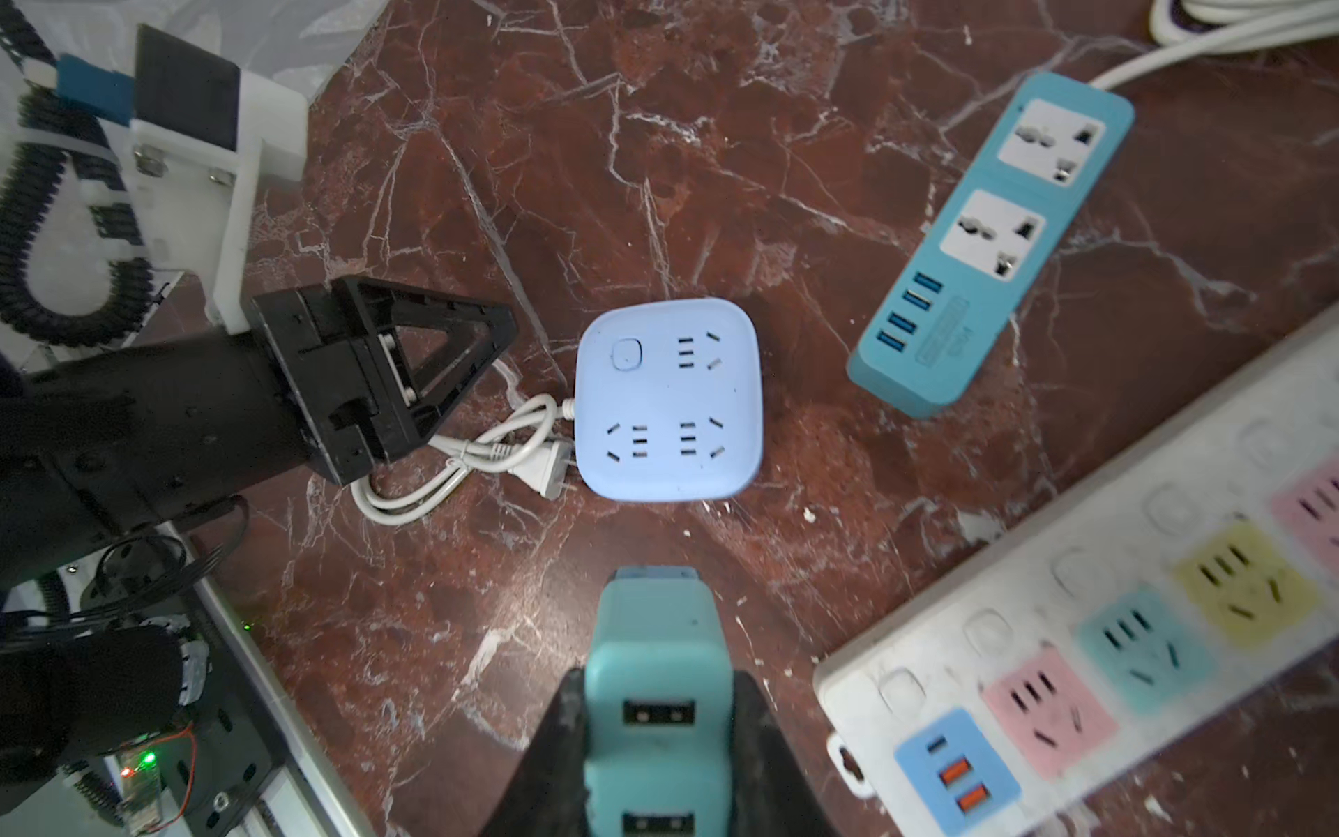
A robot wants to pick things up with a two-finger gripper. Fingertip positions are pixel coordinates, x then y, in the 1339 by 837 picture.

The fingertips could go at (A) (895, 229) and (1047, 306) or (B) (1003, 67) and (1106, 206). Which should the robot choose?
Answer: A

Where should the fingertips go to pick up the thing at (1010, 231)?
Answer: [[906, 229], [1043, 294]]

